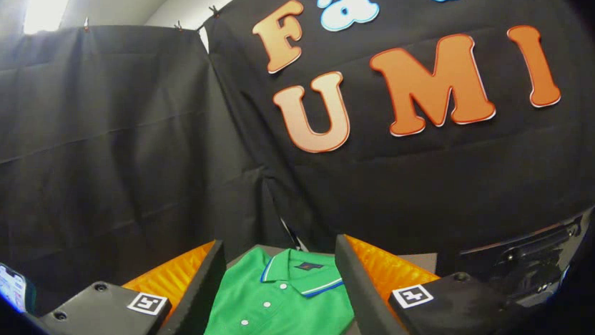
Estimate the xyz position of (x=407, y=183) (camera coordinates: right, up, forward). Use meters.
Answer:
(0.421, -0.077, 0.824)

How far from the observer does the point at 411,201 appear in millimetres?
838

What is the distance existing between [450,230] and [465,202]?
0.15m

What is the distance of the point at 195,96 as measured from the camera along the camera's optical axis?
104.5 cm

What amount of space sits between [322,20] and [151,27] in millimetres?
970

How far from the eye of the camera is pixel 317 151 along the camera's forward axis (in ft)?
3.38

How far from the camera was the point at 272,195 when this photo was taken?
1254mm

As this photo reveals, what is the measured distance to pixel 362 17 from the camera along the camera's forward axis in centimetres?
70.6

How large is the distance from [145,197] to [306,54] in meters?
0.95

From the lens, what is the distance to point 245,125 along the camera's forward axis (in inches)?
47.49

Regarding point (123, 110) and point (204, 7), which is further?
point (204, 7)

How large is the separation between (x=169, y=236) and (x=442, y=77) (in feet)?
3.92

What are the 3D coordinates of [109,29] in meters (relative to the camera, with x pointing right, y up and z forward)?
(-0.966, 0.803, 0.701)

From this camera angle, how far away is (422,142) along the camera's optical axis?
735 mm

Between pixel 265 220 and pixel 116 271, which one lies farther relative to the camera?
pixel 265 220

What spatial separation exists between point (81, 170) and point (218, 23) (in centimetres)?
121.8

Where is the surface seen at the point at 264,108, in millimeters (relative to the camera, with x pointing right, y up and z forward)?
(-166, 341, 1140)

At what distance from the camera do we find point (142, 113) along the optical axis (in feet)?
2.70

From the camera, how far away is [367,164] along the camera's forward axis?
2.961 feet

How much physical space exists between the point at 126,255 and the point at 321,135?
0.97 m

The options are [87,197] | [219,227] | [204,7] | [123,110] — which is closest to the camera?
[87,197]

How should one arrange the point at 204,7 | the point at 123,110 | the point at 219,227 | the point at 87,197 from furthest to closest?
the point at 204,7 > the point at 219,227 > the point at 123,110 > the point at 87,197

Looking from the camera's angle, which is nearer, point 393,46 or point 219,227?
point 393,46
